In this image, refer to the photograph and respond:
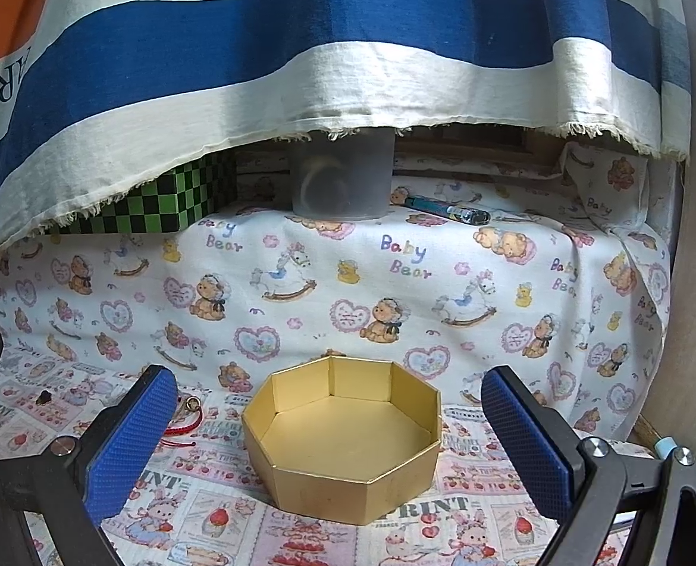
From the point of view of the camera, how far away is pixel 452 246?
0.239 m

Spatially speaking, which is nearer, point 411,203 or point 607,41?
point 607,41

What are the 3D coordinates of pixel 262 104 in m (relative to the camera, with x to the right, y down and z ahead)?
(-0.054, -0.114, 0.209)

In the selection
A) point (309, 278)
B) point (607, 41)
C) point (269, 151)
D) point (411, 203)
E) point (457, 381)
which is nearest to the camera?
point (607, 41)

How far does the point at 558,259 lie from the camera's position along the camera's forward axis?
0.793 ft

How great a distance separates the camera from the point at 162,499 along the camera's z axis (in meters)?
0.173

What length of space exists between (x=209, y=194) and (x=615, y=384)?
0.413 m

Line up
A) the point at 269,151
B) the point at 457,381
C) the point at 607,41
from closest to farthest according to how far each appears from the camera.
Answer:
the point at 607,41
the point at 457,381
the point at 269,151

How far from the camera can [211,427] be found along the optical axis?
0.244 metres

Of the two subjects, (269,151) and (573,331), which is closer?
(573,331)

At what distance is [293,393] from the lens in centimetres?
26.7

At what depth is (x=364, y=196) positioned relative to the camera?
257 millimetres

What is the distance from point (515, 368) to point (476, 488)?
11.3 cm

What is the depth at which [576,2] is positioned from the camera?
0.131 meters

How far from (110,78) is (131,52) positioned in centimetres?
2.0

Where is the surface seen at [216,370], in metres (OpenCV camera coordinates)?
(-0.109, 0.074, 0.286)

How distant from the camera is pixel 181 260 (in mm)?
252

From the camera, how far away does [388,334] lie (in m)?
0.271

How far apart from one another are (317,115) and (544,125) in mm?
169

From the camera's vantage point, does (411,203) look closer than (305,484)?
No

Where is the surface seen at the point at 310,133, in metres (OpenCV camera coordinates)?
(-0.019, -0.080, 0.183)

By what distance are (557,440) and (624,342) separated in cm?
28.8

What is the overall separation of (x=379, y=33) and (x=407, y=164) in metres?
0.183
